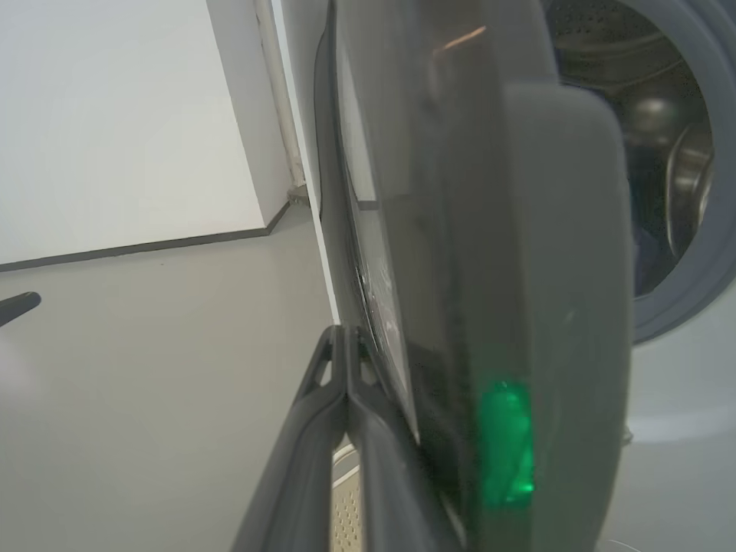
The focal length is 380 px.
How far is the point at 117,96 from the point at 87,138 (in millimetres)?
225

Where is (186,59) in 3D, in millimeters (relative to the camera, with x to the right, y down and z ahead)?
(-682, -819, 1339)

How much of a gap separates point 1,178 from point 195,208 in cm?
89.1

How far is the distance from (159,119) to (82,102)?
0.309m

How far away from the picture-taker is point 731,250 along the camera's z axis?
23.2 centimetres

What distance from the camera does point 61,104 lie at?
132.9cm

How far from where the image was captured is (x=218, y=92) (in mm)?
1360

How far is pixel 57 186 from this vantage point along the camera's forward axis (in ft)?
4.867

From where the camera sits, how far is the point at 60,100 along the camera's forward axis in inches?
51.99

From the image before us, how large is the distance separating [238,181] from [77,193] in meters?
0.739

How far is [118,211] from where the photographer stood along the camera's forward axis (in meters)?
1.554

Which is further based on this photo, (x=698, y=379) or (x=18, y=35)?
(x=18, y=35)

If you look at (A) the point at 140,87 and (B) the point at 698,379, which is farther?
(A) the point at 140,87

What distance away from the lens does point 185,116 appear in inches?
54.84

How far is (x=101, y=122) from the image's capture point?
4.535ft

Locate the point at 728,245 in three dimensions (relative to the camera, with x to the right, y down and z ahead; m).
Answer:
(0.214, -0.018, 0.232)

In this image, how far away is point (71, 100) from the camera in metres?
1.330

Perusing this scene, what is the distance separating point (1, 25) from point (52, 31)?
20.2cm

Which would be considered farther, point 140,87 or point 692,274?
point 140,87

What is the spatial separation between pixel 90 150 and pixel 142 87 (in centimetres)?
36.2

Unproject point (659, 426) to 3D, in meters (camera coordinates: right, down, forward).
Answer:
(0.224, 0.116, 0.300)
